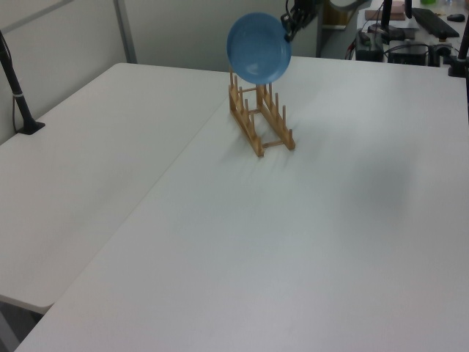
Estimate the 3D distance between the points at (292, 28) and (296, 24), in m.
0.021
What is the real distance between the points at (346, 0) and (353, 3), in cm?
1.7
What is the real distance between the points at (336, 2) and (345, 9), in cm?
3.0
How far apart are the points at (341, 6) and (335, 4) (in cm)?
1.5
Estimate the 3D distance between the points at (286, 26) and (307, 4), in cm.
8.1
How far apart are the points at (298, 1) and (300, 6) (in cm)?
1.4
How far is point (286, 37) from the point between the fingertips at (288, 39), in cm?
1.9
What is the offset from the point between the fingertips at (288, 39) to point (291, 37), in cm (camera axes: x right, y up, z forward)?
0.6, -0.2, -2.0
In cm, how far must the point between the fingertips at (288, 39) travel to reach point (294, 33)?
3.2
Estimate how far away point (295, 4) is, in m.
1.175
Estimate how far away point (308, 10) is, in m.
1.168
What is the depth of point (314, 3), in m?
1.148
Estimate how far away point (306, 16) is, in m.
1.220
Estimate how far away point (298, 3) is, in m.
1.165
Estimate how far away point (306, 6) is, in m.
1.160
